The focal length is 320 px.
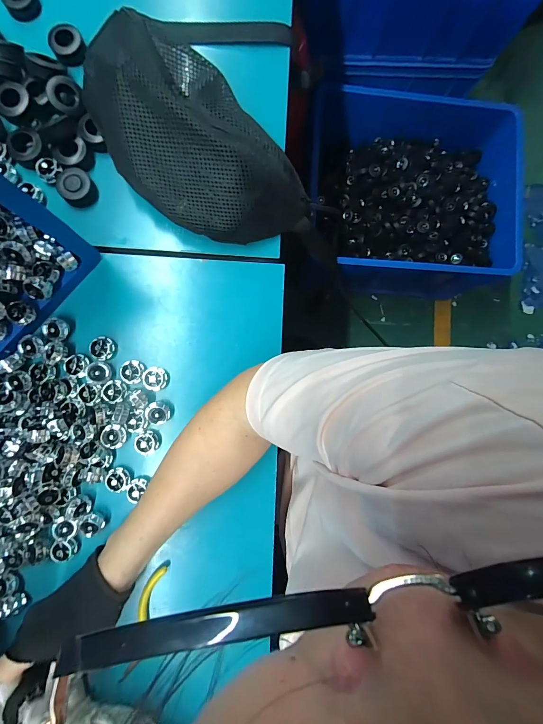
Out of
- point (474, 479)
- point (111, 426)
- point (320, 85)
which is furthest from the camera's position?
point (320, 85)

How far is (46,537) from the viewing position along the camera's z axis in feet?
1.113

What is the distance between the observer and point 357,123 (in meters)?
0.991

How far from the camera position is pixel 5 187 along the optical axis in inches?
9.49

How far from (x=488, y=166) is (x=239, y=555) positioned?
1231mm

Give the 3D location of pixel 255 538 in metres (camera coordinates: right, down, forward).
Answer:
(-0.018, 0.199, 0.364)

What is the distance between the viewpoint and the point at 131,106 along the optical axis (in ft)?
0.983

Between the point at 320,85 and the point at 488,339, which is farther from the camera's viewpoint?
the point at 488,339

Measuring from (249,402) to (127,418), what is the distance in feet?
0.511

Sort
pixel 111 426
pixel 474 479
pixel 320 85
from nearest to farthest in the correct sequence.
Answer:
pixel 474 479 < pixel 111 426 < pixel 320 85

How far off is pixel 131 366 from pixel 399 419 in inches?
11.77

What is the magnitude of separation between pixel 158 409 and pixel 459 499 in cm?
30.2

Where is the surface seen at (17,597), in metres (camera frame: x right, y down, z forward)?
(-0.267, 0.247, 0.339)

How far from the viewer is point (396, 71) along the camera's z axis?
893mm

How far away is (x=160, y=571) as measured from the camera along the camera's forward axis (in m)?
0.350

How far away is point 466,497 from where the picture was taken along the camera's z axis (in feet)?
0.372

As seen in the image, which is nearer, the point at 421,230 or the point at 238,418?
the point at 238,418

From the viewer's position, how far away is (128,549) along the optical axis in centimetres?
30.4

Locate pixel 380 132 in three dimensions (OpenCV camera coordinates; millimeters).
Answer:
(340, -717, 1006)

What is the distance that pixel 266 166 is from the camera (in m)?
0.312

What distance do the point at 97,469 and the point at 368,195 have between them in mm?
944

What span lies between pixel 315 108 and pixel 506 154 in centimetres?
56.6

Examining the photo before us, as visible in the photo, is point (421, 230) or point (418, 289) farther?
point (418, 289)
